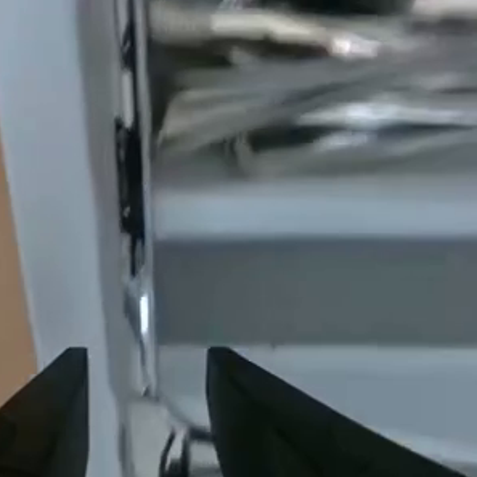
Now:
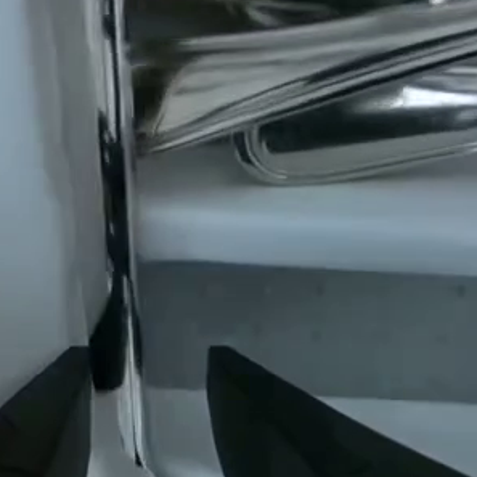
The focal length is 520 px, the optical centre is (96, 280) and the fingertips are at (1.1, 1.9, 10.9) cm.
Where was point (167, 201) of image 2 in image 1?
[180, 186]
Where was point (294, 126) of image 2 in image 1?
[272, 135]
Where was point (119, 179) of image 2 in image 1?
[137, 170]
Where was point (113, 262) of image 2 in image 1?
[129, 236]
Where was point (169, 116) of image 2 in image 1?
[178, 126]
